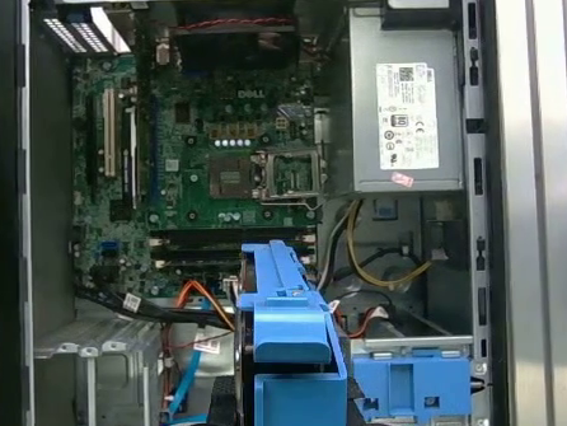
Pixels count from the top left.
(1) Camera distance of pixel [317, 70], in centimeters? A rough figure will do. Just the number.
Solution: 51
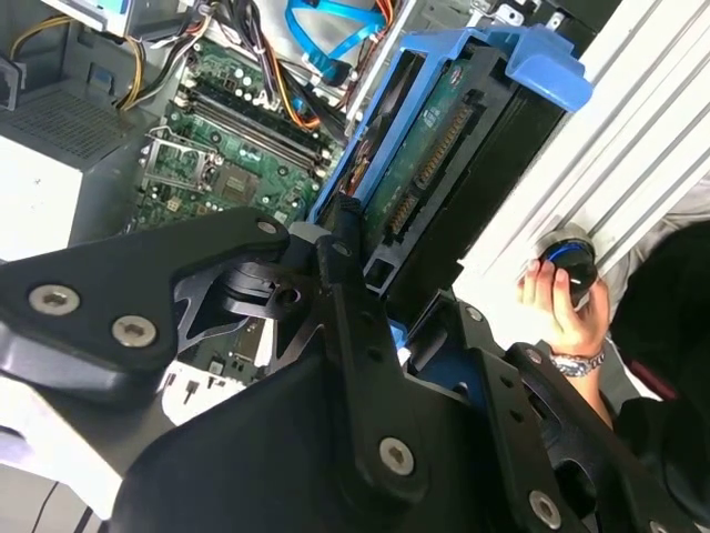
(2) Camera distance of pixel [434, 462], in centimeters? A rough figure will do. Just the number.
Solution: 7
